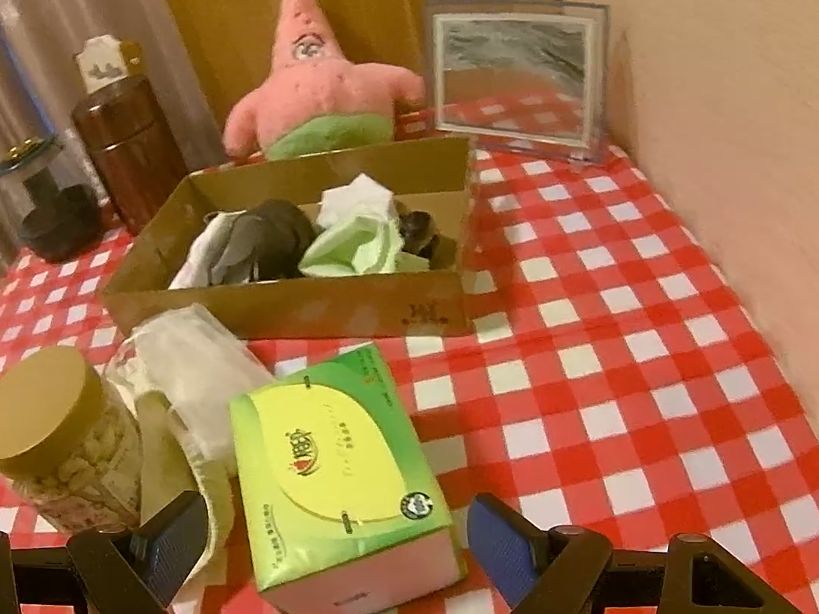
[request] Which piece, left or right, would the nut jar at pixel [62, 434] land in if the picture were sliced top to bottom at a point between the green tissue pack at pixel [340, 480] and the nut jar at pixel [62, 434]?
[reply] left
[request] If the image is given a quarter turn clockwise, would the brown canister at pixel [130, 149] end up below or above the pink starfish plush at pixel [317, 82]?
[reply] above
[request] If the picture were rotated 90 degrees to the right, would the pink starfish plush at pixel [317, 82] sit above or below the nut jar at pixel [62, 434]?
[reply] below
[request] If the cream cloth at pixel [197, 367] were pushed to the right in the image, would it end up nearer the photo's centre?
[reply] yes
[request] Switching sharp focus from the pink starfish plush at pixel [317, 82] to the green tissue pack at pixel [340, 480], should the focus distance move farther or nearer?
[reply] nearer
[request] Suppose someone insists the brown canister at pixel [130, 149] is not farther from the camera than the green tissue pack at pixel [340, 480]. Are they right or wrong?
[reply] wrong
